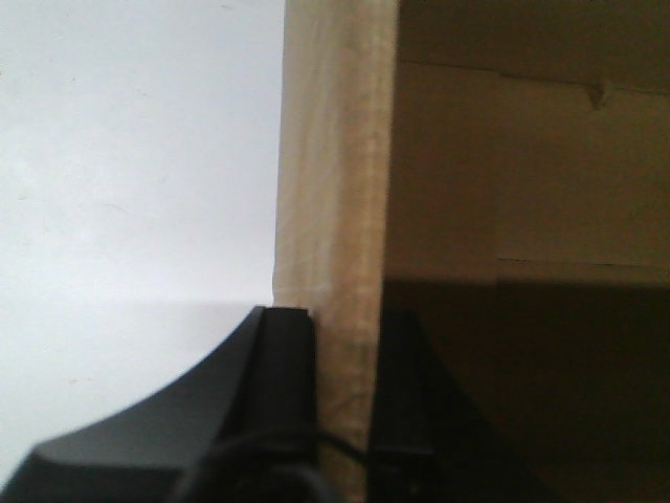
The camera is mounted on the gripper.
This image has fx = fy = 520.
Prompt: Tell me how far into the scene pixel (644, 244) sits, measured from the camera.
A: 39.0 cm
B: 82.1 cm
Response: A

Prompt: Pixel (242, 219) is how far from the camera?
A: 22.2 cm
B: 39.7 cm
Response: B

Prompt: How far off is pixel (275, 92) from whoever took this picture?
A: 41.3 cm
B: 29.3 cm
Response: A

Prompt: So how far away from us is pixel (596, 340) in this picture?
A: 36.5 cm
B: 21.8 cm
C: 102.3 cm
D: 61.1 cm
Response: A

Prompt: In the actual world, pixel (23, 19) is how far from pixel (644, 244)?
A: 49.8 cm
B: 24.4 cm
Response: A

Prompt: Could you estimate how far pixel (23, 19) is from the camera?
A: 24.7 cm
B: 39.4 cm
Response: B

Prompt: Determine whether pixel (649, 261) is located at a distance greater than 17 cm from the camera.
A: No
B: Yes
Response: B

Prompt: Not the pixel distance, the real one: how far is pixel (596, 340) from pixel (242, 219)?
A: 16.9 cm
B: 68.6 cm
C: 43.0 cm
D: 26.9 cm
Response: D

